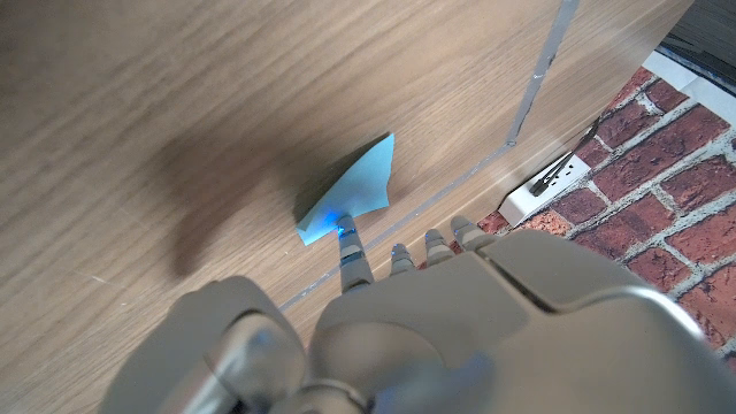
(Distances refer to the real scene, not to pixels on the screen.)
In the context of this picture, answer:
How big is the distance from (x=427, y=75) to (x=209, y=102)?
110mm

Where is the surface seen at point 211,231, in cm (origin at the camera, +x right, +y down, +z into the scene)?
(-8.5, 0.9, 14.3)

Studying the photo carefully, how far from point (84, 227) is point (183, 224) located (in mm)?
34

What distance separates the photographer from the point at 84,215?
0.329ft

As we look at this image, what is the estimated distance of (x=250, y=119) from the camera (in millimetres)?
107

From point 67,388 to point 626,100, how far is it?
87.7cm

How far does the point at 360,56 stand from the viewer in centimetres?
11.3

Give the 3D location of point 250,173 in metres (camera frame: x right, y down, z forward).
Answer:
(-0.056, -0.019, 0.128)

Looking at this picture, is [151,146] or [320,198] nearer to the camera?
[151,146]

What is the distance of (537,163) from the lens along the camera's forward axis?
440mm

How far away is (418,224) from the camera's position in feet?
1.096

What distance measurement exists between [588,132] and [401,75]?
1.555ft

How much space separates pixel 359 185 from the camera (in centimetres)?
18.2

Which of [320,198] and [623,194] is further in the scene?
[623,194]

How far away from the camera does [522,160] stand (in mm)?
377

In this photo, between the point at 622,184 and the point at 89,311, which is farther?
the point at 622,184

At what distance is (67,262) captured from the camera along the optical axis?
0.365 ft

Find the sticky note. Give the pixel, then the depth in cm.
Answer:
[350, 192], 18.2 cm
